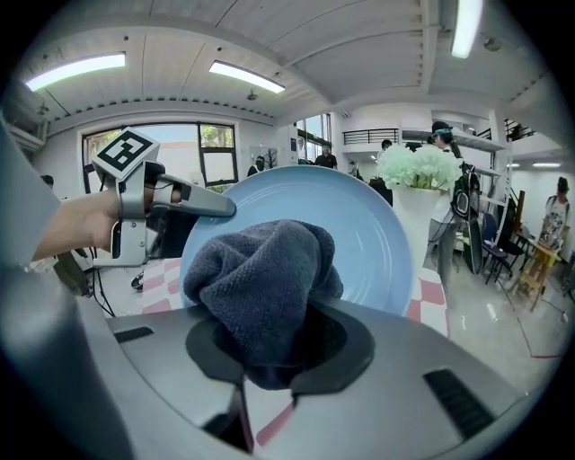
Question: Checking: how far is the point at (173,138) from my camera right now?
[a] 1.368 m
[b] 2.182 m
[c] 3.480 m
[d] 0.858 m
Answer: b

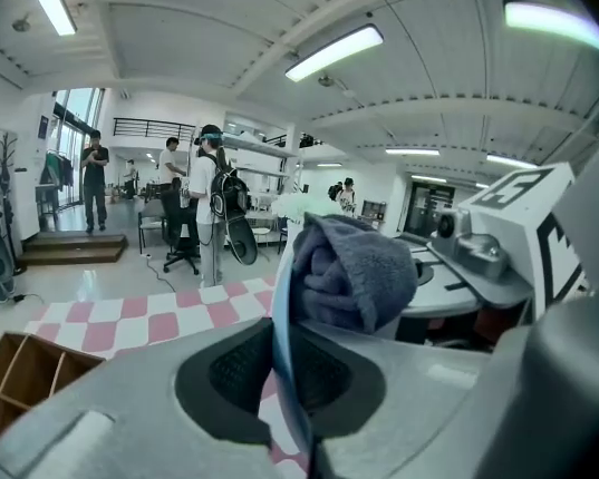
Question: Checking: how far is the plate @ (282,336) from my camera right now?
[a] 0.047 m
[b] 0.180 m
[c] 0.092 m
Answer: c

